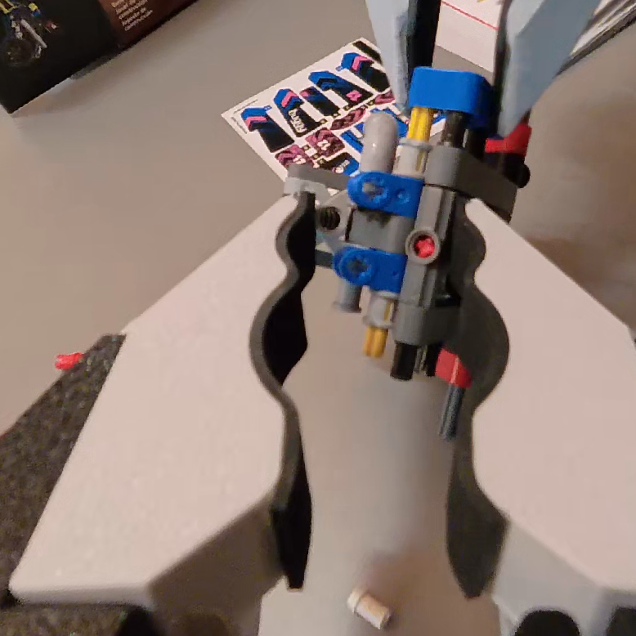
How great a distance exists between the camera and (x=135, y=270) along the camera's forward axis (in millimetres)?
258

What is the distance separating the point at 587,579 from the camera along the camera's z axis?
0.064 m

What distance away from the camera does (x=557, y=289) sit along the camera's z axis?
0.101 meters

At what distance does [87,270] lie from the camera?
264 mm

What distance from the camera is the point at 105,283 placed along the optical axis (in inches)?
10.16

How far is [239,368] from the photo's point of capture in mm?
91

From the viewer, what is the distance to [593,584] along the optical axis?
0.208ft

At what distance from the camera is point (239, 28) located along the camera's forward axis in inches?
13.72
